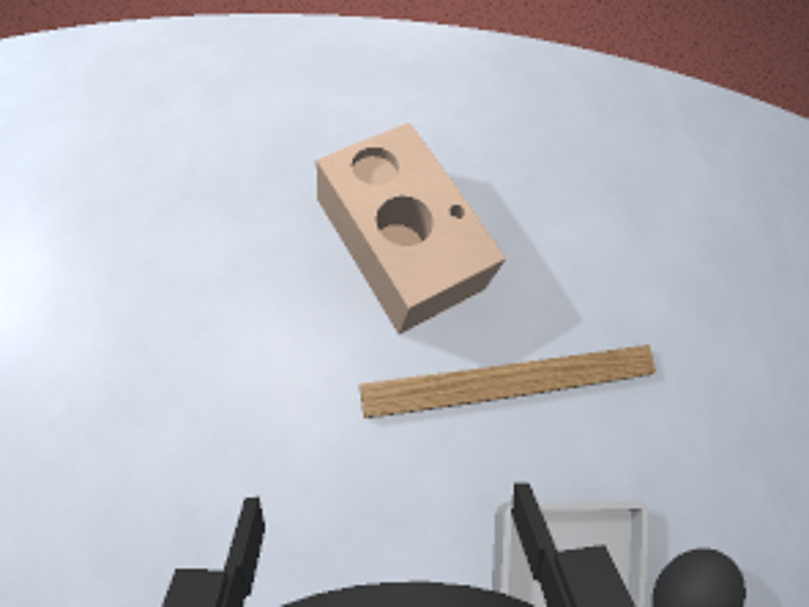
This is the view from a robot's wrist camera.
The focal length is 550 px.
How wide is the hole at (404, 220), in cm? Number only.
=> 3.6
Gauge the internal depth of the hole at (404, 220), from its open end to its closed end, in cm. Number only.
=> 3.9
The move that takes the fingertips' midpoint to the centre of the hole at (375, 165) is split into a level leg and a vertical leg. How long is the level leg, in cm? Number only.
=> 21.0
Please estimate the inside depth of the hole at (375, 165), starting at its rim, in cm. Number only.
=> 1.1
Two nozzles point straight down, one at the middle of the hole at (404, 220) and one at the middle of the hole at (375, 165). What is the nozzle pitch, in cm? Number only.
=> 4.4
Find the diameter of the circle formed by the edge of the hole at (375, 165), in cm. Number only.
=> 3.0
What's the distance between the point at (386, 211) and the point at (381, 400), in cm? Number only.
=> 12.2
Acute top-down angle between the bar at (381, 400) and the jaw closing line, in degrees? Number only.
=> 5
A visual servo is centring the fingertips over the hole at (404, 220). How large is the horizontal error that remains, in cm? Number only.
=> 17.1
